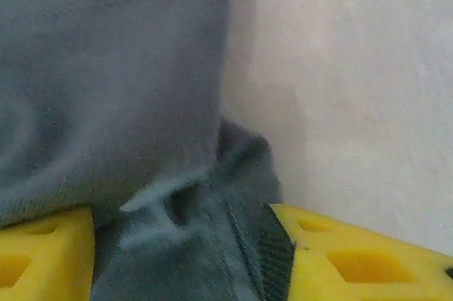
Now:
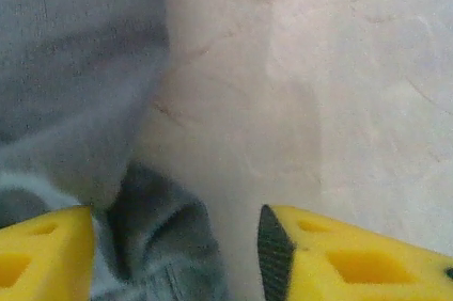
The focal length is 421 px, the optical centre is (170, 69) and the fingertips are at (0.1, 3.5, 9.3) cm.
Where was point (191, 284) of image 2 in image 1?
[249, 212]
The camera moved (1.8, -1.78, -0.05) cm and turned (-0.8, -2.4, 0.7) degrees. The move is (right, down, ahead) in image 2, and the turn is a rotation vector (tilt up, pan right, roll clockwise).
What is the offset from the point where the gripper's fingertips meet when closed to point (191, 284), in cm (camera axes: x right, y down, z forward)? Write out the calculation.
Same point in image 1: (249, 212)
Lens distortion: small
Without the rotation = (249, 212) rotated by (0.8, 2.4, -0.7) degrees = (269, 206)
Parallax in x = 269 - 191 = 78 px
Pixels from centre = 269 - 170 = 99 px
Depth = (focal length * move right - pixels from centre * move ahead) / parallax = (421 * 1.8 - 99 * (-0.05)) / 78 = (757.8 - (-4.95)) / 78 = 762.75 / 78 = 9.8 cm
Right of the camera = (x - centre x) * depth / focal length = (191 - 170) * 9.8 / 421 = 0.5 cm
Down from the camera = (y - centre y) * depth / focal length = (284 - 69) * 9.8 / 421 = 5.0 cm
From the fingertips = (right, down, depth) - fingertips = (0.5, 5.0, 9.8) - (0.1, 3.5, 9.3) = (0.4, 1.5, 0.5) cm
Between the fingers? maybe
